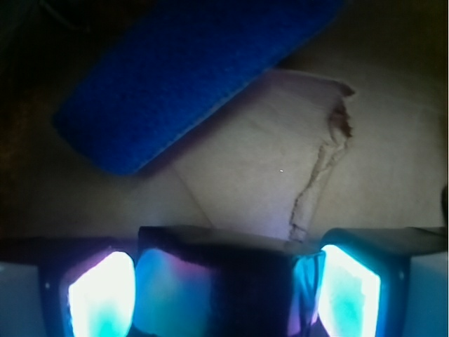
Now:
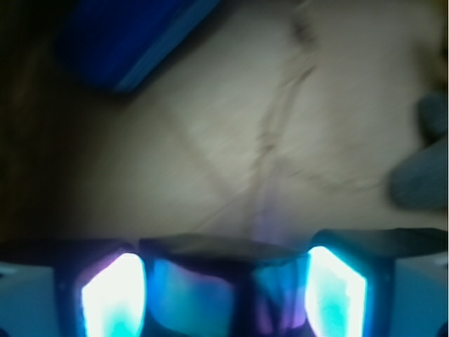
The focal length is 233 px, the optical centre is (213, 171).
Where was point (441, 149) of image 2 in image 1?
out of view
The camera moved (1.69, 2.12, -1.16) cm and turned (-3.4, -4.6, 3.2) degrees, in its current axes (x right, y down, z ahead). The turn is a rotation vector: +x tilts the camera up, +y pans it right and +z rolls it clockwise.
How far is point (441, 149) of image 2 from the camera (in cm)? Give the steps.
Match in image 1: out of view, so can't triangulate
Estimated depth ≈ 6.6 cm
